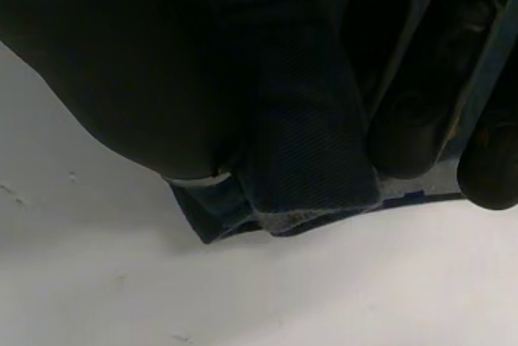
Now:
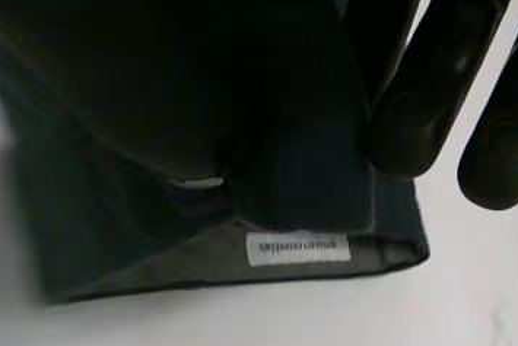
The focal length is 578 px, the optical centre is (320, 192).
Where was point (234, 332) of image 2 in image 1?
[436, 306]
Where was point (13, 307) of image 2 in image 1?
[197, 262]
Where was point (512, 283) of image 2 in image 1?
out of view
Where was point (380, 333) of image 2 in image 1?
out of view
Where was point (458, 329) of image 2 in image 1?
out of view
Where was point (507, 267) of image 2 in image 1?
out of view
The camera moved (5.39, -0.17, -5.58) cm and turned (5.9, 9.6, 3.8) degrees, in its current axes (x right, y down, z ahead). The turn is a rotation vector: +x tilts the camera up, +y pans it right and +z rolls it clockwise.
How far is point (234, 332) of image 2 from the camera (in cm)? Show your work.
Match in image 1: (436, 306)
Lens distortion: small
With the camera's turn undone = (436, 306) rotated by (-5.9, -9.6, -3.8) degrees = (349, 362)
Parallax in x = 349 - 234 = 115 px
Pixels from centre = 349 - 320 = 29 px
Depth = (focal length × move right - pixels from centre × move ahead) / parallax = (578 × 5.39 - 29 × (-5.58)) / 115 = (3115.42 - (-161.82)) / 115 = 3277.24 / 115 = 28.5 cm
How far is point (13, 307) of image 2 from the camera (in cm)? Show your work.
Match in image 1: (197, 262)
Lens distortion: small
With the camera's turn undone = (197, 262) rotated by (-5.9, -9.6, -3.8) degrees = (95, 341)
Parallax in x = 95 - 13 = 82 px
Pixels from centre = 95 - 320 = -225 px
Depth = (focal length × move right - pixels from centre × move ahead) / parallax = (578 × 5.39 - (-225) × (-5.58)) / 82 = (3115.42 - 1255.5) / 82 = 1859.92 / 82 = 22.7 cm
